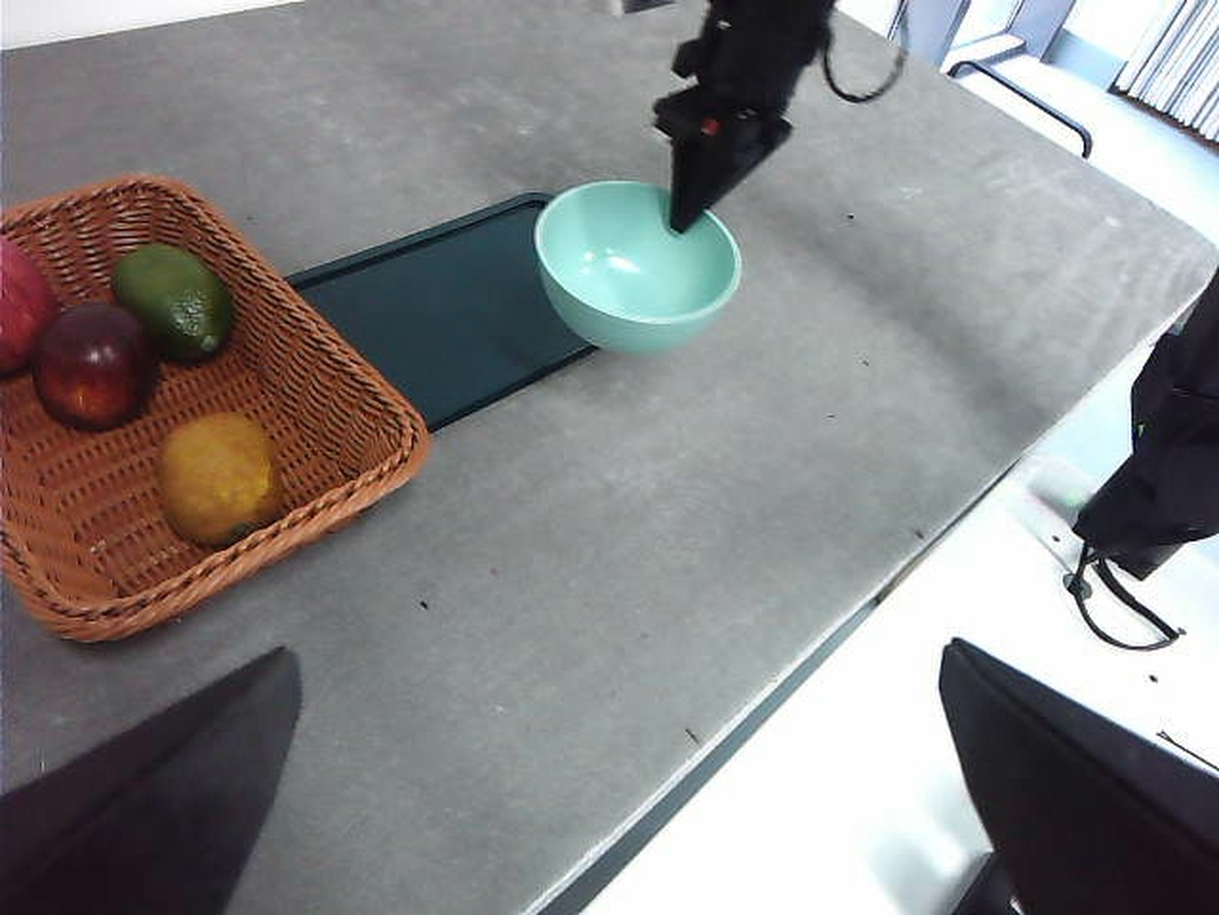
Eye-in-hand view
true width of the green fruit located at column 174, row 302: 2 inches
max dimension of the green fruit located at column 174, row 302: 3 inches
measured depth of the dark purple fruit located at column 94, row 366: 18 inches
